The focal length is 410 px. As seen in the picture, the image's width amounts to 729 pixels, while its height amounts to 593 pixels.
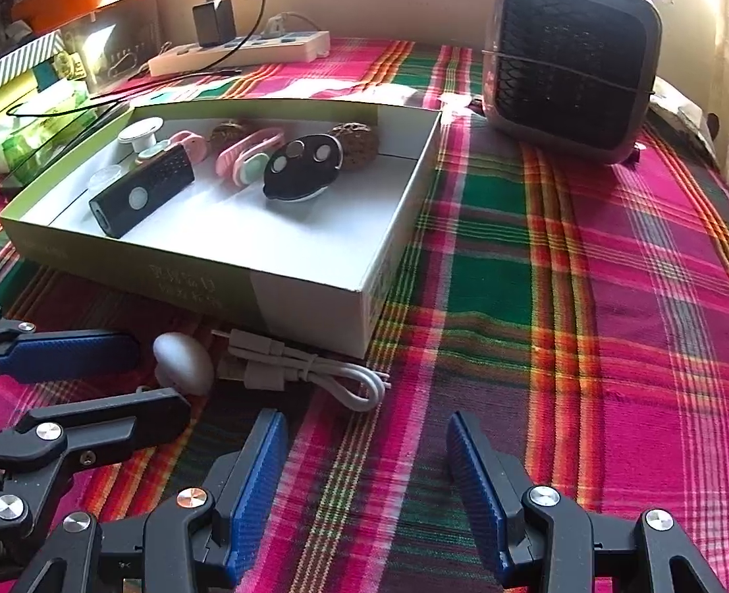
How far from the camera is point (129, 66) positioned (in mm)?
514

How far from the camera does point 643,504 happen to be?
0.100m

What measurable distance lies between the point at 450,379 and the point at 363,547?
0.065m

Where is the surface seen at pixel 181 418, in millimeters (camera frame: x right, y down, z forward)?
(-57, 37, 113)

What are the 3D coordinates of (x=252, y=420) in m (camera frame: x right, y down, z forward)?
(-0.038, 0.042, 0.130)

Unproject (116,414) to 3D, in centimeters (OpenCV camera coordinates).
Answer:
(-7.0, 3.3, 9.6)

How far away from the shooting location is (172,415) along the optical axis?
0.111m

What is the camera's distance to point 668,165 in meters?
0.262

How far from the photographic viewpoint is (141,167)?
197 millimetres

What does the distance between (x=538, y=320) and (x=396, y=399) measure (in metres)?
0.069

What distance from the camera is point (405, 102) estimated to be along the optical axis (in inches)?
11.97

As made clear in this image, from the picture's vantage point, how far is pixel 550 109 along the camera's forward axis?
22.6cm

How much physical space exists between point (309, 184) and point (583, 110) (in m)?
0.181

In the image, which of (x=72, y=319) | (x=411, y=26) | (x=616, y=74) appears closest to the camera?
(x=72, y=319)

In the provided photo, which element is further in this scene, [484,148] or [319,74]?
[319,74]

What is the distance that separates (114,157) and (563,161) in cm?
32.7

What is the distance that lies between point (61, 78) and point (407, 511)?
796mm

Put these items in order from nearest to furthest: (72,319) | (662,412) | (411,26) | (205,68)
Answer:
(662,412) → (72,319) → (205,68) → (411,26)

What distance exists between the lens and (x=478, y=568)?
9.5cm

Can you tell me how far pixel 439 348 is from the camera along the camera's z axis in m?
0.147

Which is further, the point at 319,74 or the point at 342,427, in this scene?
the point at 319,74

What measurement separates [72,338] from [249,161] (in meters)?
0.138

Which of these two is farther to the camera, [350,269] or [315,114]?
[315,114]
